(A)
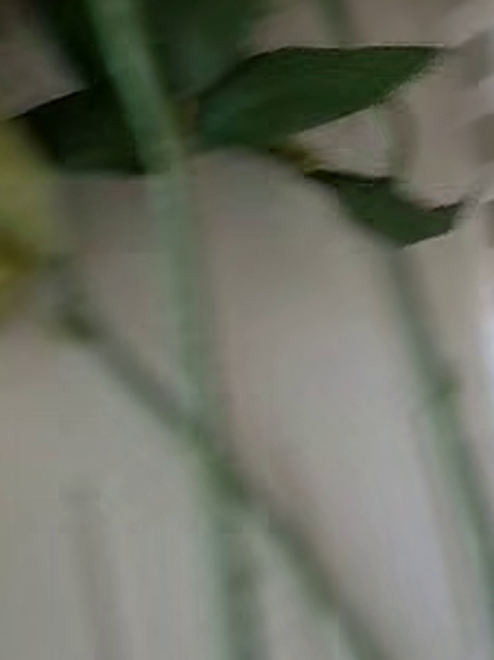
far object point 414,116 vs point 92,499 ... point 414,116
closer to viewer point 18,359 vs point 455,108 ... point 18,359
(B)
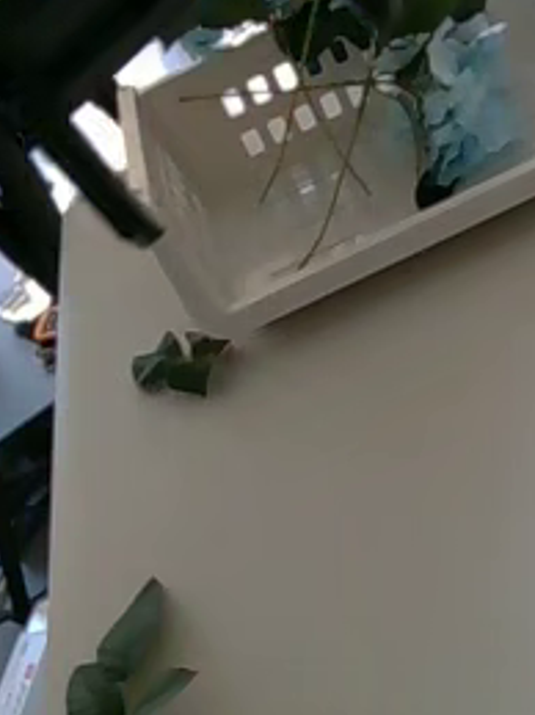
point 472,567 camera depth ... 54.0 cm
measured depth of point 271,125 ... 94.4 cm
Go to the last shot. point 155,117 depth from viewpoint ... 91.9 cm
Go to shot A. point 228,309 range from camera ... 25.0 cm
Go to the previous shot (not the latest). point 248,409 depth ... 24.9 cm
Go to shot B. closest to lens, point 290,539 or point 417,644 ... point 417,644
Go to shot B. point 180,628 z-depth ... 59.9 cm
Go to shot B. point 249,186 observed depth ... 93.6 cm
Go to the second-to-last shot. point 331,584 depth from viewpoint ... 25.4 cm
